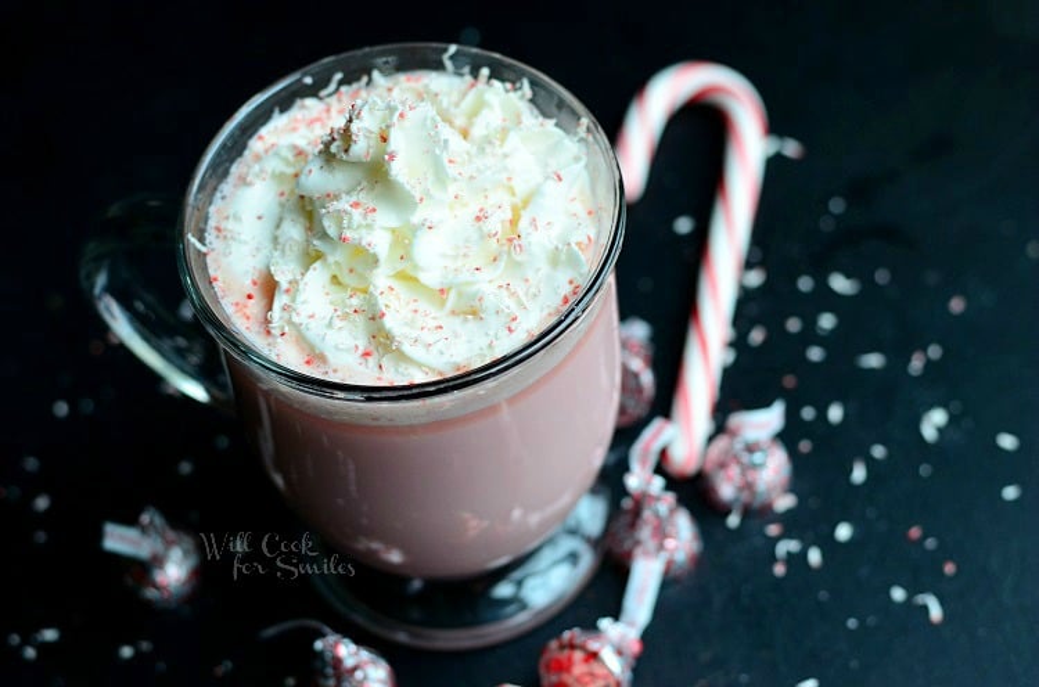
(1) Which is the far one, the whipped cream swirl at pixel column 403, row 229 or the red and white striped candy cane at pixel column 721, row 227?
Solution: The red and white striped candy cane.
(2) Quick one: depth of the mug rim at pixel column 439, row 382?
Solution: 38.1 centimeters from the camera.
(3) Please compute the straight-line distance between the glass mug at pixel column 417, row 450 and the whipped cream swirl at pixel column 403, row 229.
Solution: About 4.3 centimeters.
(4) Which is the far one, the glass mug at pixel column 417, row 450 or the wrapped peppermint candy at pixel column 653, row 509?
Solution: The wrapped peppermint candy lies farther out.
